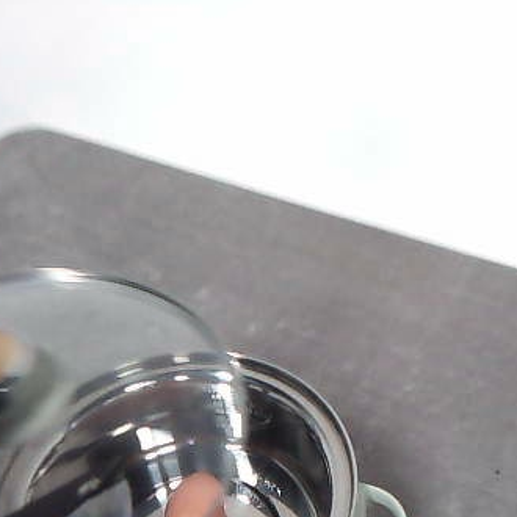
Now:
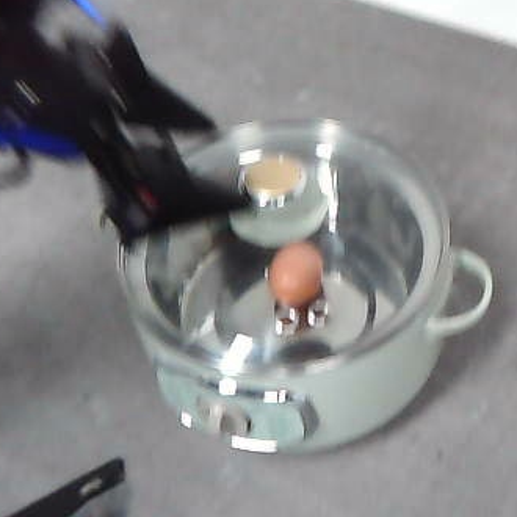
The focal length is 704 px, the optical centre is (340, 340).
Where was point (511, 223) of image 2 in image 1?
[420, 425]
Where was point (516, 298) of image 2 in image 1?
[432, 512]
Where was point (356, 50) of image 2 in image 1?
[255, 244]
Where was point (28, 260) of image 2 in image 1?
out of view
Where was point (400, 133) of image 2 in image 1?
[303, 331]
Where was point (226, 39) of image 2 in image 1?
[122, 233]
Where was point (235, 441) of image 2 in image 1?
out of view
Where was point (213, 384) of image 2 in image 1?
out of view
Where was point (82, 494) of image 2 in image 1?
on the gripper
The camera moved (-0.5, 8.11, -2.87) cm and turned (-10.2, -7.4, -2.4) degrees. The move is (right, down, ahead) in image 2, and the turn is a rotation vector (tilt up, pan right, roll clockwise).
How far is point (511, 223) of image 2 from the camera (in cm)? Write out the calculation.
In image 1: (420, 425)
Lens distortion: small
Corrected for the turn = (420, 425) rotated by (10.2, 7.4, 2.4) degrees = (512, 305)
Parallax in y = 305 - 223 = 82 px
Pixels from centre = 305 - 340 = -35 px
Depth = (focal length * move down - pixels from centre * move ahead) / parallax = (704 * 8.11 - (-35) * (-2.87)) / 82 = (5709.44 - 100.45) / 82 = 5608.99 / 82 = 68.4 cm
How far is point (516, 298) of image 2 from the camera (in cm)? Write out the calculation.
In image 1: (432, 512)
Lens distortion: small
Corrected for the turn = (432, 512) rotated by (10.2, 7.4, 2.4) degrees = (518, 391)
Parallax in y = 391 - 298 = 93 px
Pixels from centre = 391 - 340 = 51 px
Depth = (focal length * move down - pixels from centre * move ahead) / parallax = (704 * 8.11 - 51 * (-2.87)) / 93 = (5709.44 - (-146.37)) / 93 = 5855.81 / 93 = 63.0 cm
